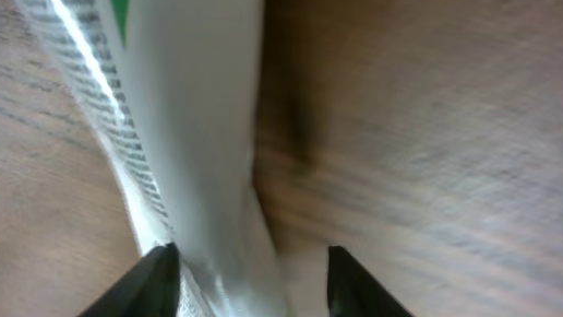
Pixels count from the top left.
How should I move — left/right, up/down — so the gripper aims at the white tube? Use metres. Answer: 0.018 m to the left and 0.051 m up to line up with the white tube.
